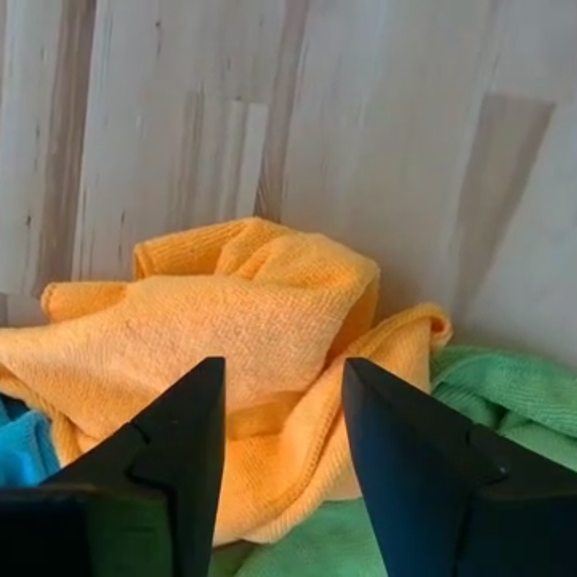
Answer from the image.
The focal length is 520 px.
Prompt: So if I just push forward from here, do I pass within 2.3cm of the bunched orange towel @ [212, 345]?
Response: No.

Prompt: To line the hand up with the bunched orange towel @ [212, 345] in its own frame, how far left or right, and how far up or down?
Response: Left: 2.4cm; down: 3.4cm.

